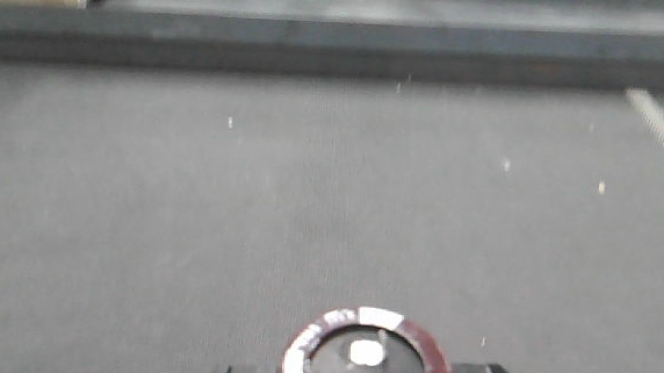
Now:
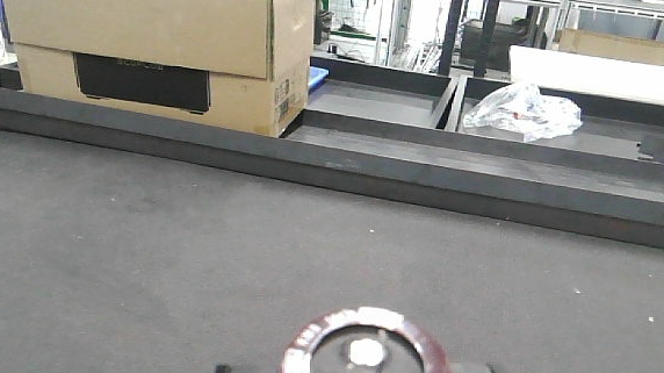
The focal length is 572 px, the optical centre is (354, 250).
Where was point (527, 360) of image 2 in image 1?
[455, 277]
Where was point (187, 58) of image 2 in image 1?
out of view
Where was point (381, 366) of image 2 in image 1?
moved
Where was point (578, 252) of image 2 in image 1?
[501, 111]
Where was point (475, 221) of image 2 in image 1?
[369, 88]
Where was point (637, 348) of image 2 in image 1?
[590, 230]
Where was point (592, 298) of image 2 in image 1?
[526, 170]
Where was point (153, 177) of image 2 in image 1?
out of view
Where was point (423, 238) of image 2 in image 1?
[302, 123]
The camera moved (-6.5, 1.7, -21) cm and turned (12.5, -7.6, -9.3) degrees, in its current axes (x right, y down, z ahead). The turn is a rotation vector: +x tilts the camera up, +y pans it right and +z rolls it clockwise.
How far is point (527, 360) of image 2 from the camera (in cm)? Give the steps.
Same point in image 1: (455, 277)
Lens distortion: small
Corrected for the turn = (455, 277) rotated by (-12.5, 7.6, 9.3) degrees = (524, 432)
Disparity in y = 432 − 360 = 72 px
Pixels from centre = 432 − 250 = 182 px
Depth = (focal length × move down − pixels from centre × move ahead) ÷ disparity = (572 × 1.7 − 182 × (-21)) ÷ 72 = (972.4 − (-3822)) ÷ 72 = 4794.4 ÷ 72 = 66.6 cm
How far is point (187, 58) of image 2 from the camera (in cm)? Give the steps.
Same point in image 1: out of view, so can't triangulate
Depth ≈ 93.1 cm
